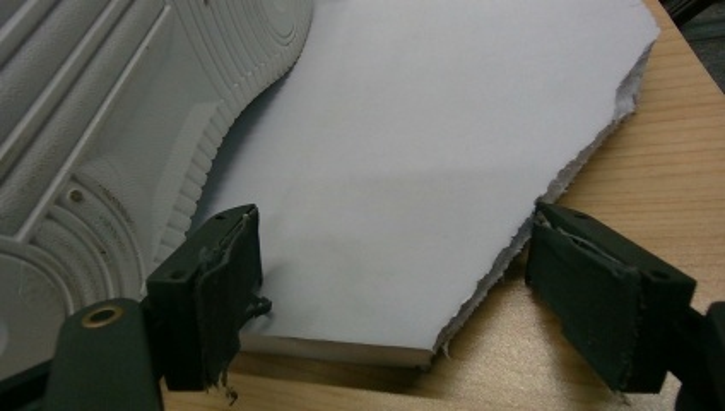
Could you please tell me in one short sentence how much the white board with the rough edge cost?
I'm afraid the photo can't show what the board cost.
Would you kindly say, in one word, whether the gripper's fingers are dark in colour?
Yes
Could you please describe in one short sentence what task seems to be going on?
A gripper seems to be reaching over a flat white piece with a ragged edge, perhaps to pick it up.
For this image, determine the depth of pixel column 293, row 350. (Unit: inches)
4
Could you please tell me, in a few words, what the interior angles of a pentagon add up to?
540 degrees
